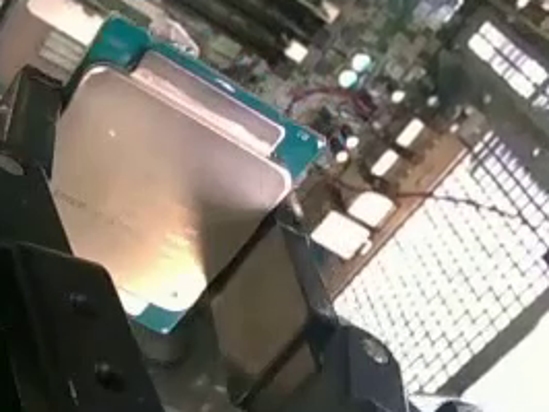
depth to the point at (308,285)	14 cm
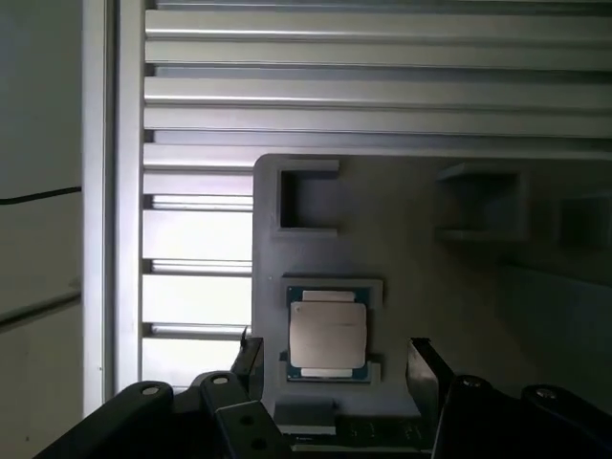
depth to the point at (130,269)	23 cm
